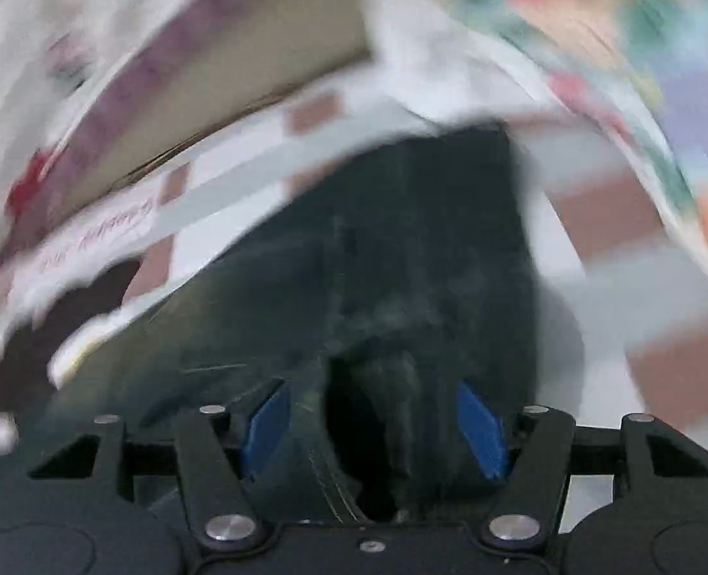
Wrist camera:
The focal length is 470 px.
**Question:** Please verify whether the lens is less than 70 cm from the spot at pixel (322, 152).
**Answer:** yes

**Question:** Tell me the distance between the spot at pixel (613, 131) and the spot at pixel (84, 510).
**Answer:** 37.5 cm

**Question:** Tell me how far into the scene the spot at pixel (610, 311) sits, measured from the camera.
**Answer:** 25.2 cm

